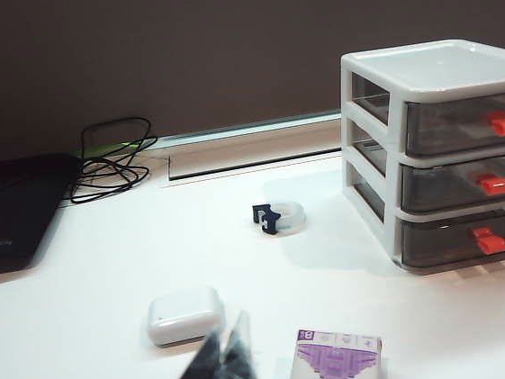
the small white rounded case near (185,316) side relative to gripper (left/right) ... left
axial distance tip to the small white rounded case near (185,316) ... 15 centimetres
